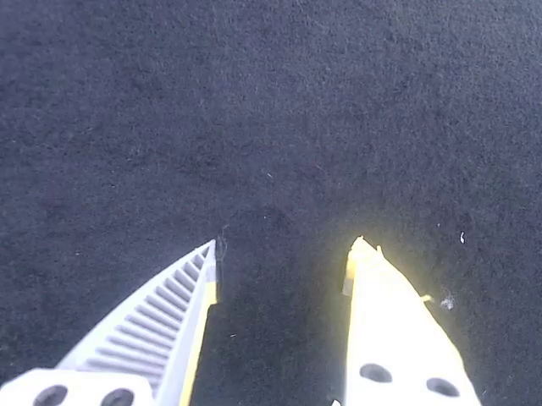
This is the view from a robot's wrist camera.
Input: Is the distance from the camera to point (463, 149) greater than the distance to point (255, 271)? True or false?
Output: True.
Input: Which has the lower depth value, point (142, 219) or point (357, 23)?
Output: Point (142, 219).
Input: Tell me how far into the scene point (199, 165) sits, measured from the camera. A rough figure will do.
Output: 6 inches.
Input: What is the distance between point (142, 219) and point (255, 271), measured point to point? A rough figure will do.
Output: 2 inches.
